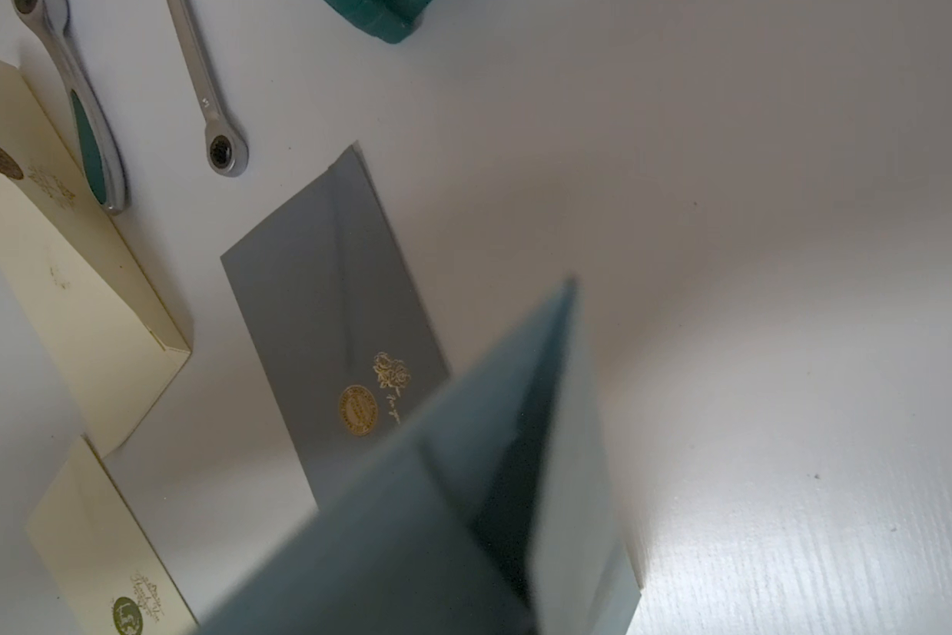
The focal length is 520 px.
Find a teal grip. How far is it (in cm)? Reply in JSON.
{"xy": [82, 124], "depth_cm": 32.0}
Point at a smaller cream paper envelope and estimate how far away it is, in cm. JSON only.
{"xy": [87, 297], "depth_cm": 34.8}
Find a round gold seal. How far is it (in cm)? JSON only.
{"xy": [359, 405], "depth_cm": 27.8}
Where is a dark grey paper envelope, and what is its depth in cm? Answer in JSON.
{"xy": [317, 270], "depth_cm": 27.9}
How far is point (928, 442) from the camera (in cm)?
19.0
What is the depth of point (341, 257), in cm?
27.3
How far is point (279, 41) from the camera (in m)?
0.27
